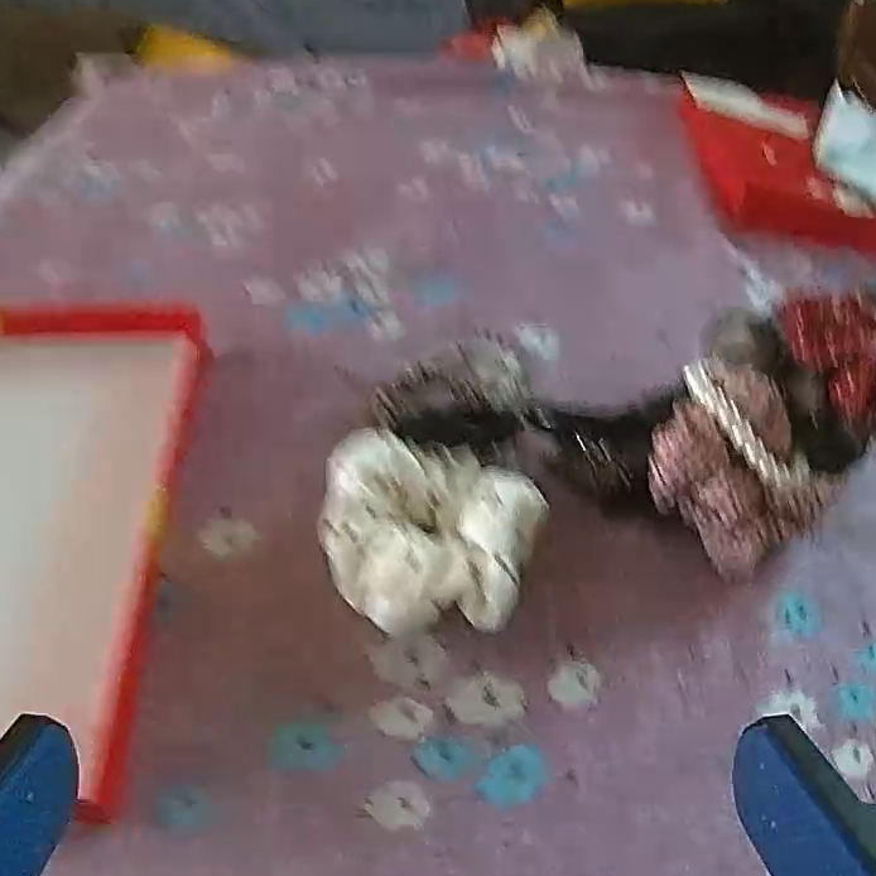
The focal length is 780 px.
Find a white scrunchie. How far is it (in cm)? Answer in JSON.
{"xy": [426, 542], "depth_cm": 29.1}
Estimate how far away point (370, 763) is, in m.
0.269
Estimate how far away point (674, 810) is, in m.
0.255
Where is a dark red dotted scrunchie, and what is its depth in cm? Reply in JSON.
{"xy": [836, 355], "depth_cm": 30.9}
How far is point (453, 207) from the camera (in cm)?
51.4
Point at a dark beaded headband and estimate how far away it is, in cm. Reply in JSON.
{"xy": [449, 398], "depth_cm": 38.7}
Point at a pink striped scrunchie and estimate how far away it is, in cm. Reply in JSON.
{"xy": [721, 481], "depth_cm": 29.8}
